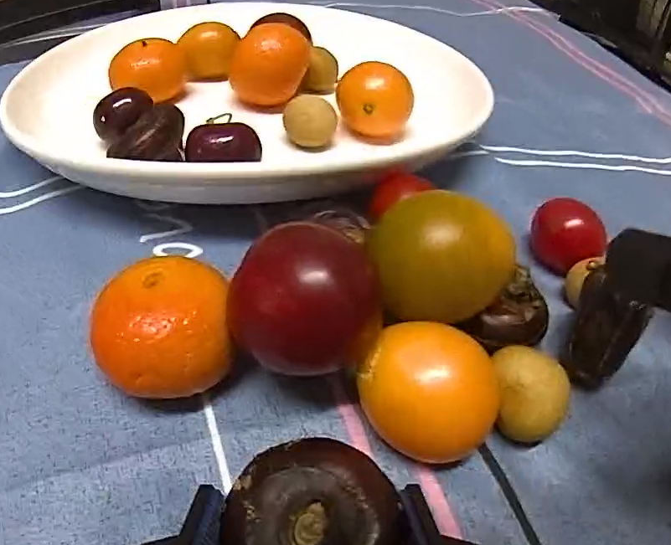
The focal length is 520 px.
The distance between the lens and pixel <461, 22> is 470 mm.
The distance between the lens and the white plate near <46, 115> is 232 mm.
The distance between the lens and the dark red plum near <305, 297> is 115 mm.
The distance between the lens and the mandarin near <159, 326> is 123 mm.
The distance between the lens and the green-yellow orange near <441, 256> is 129 mm.
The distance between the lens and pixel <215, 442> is 130 mm.
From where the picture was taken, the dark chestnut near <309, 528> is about 98 mm away.
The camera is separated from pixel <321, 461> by 108 mm.
